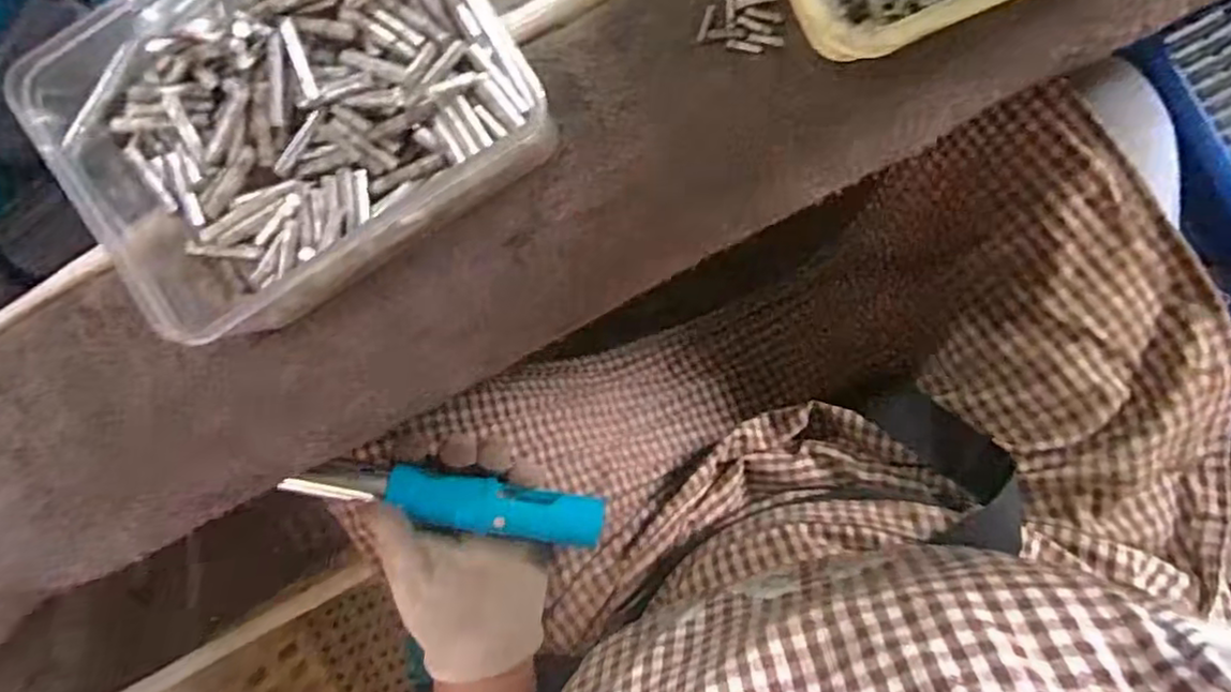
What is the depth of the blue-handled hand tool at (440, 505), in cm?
40.1
